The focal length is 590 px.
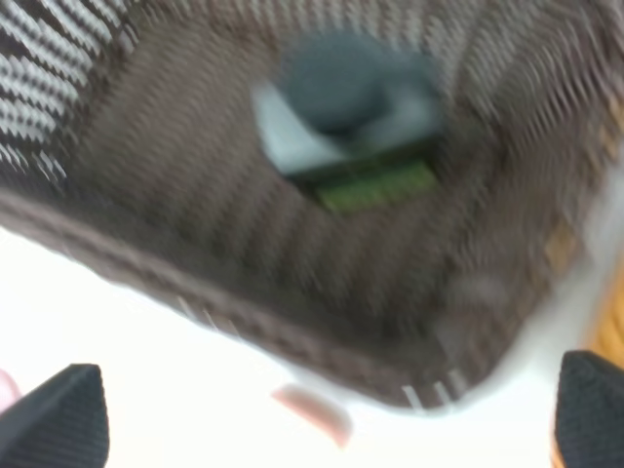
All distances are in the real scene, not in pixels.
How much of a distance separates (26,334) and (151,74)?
18.4 centimetres

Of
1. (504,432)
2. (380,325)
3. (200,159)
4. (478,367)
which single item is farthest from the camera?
(200,159)

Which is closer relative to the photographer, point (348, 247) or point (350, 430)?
point (350, 430)

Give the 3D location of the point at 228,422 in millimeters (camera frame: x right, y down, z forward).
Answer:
(-43, 97, 311)

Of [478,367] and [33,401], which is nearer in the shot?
[33,401]

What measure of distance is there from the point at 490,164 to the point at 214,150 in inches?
6.71

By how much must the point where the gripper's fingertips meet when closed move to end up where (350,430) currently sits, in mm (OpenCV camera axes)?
(16, 67, 181)

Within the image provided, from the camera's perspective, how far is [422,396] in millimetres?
210

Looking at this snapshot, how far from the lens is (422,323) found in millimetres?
330

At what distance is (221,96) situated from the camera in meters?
0.386

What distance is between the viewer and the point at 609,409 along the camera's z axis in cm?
9.9

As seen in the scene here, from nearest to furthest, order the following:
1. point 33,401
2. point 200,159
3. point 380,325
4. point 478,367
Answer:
1. point 33,401
2. point 478,367
3. point 380,325
4. point 200,159

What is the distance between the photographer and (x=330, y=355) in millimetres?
212

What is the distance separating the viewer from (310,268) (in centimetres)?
34.8

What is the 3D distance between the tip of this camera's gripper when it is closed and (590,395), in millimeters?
47

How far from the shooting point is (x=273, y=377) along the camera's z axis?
0.312 meters

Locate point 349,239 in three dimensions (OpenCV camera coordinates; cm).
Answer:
(2.3, 0.1, 34.9)

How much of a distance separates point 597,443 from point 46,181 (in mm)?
365

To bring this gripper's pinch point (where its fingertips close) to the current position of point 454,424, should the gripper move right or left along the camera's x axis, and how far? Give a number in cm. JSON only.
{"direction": "right", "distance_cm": 6.7}

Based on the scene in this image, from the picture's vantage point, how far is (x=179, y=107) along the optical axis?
389 millimetres

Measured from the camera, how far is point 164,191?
0.376 metres

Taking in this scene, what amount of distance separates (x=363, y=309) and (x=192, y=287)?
0.455 feet

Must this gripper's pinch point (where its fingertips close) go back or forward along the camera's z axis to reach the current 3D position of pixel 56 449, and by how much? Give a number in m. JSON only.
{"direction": "back", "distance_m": 0.021}

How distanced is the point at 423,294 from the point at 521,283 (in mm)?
104

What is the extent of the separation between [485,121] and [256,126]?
0.140 m

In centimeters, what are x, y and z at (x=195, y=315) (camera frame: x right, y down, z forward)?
(-4.3, 2.9, 21.9)

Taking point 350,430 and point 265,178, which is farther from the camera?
point 265,178
